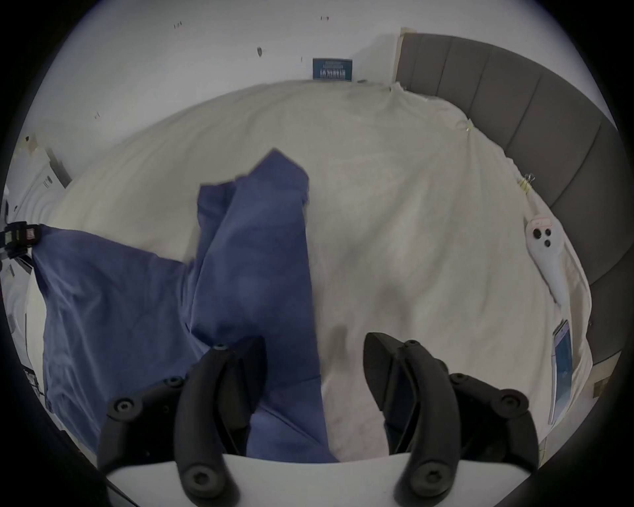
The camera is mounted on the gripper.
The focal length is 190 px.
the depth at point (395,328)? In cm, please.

11.7 cm.

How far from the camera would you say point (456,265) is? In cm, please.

13.5 cm.

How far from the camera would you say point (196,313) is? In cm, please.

11.6 cm.

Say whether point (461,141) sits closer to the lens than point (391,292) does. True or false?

False.

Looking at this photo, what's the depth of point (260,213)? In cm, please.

14.8 cm.

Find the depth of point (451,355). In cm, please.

10.4 cm.

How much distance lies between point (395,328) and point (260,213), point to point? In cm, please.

13.6 cm.

